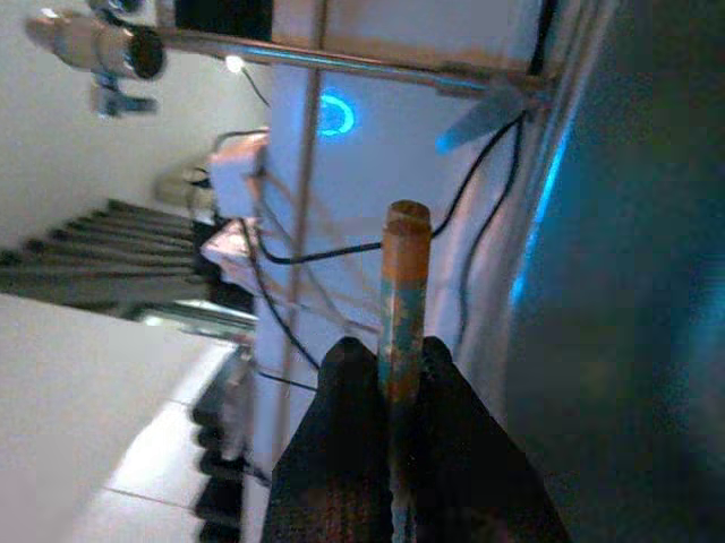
When the stick at [403, 294] and the spot at pixel [482, 224] are compared by camera distance, the farther is the spot at pixel [482, 224].
The Euclidean distance from the spot at pixel [414, 474] to the stick at [403, 294] measures 3.1 centimetres.
The camera is separated from the spot at pixel [501, 84] by 32.8 centimetres.
Of the spot at pixel [350, 62] and the spot at pixel [326, 362], the one in front from the camera's view is the spot at pixel [326, 362].
The estimated distance from the spot at pixel [350, 62] to the spot at pixel [326, 362] is 31.8 centimetres.
Between the spot at pixel [307, 46] and the spot at pixel [414, 474], the object deeper in the scene is the spot at pixel [307, 46].
The spot at pixel [344, 444] sits 6.4 centimetres from the camera.
